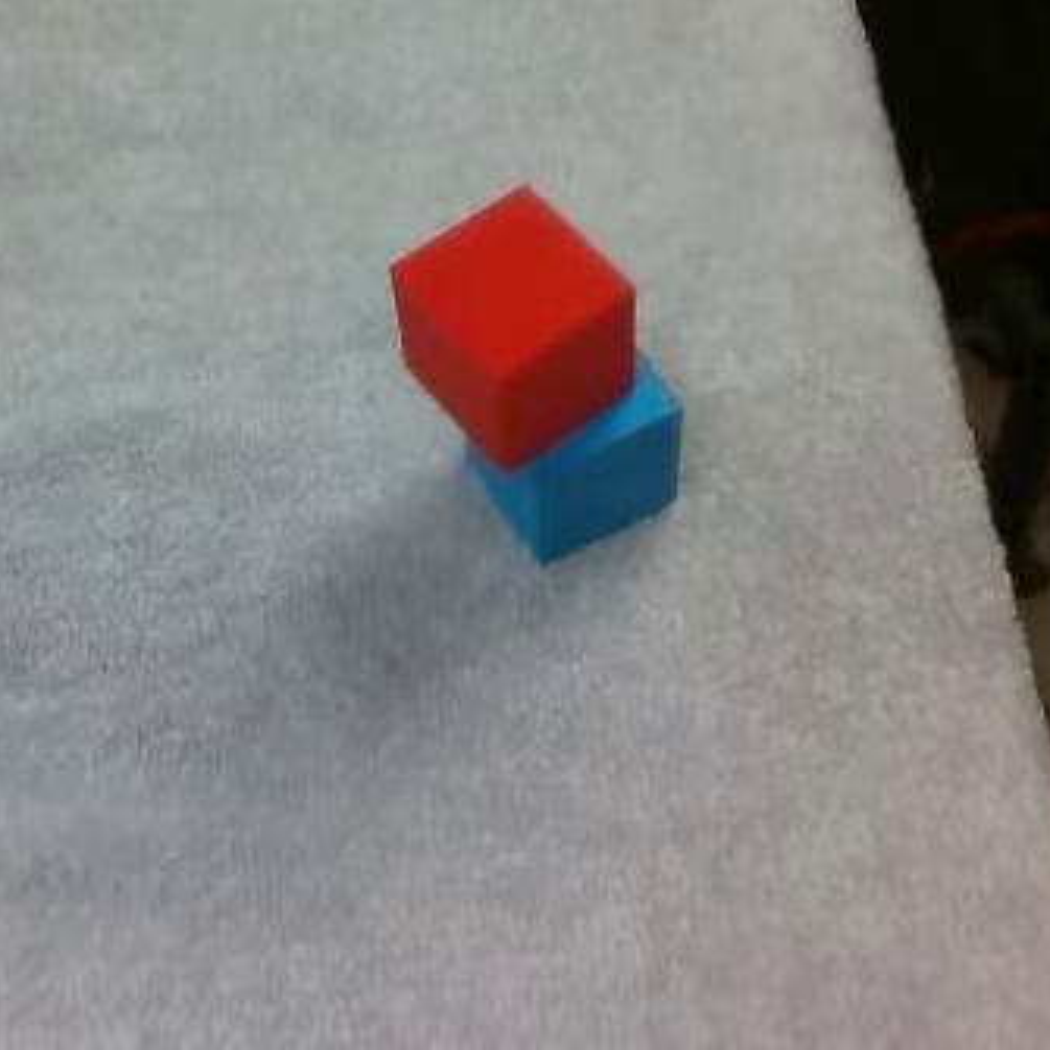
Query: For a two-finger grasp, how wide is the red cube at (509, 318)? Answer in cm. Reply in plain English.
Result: 5.0 cm wide.
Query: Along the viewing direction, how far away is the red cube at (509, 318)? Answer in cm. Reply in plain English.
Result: I'd estimate 38.9 cm.
